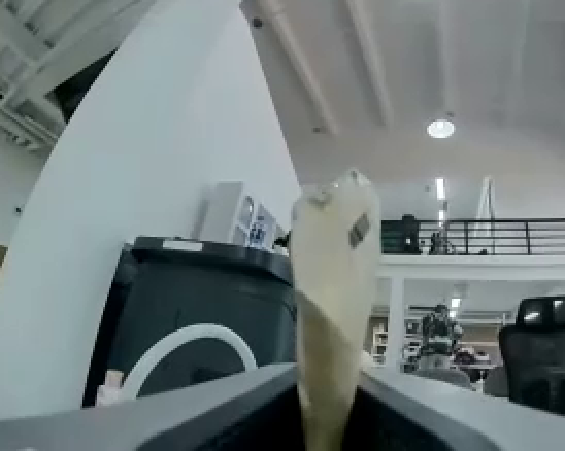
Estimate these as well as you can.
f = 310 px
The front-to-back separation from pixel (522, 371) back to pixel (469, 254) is 12 feet.
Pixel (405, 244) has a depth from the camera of 19 feet.
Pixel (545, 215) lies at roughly 15 feet from the camera.
